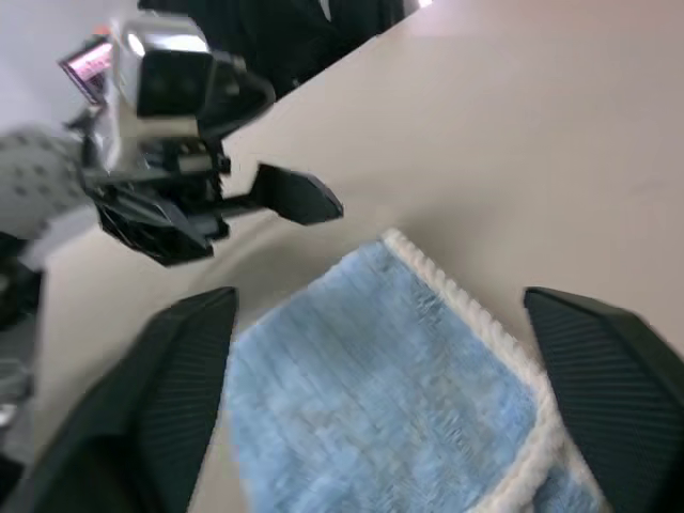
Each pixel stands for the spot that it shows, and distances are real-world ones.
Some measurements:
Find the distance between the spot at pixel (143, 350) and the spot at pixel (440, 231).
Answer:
221 mm
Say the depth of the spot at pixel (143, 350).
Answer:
68 mm
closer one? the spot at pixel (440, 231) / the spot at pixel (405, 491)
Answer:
the spot at pixel (405, 491)
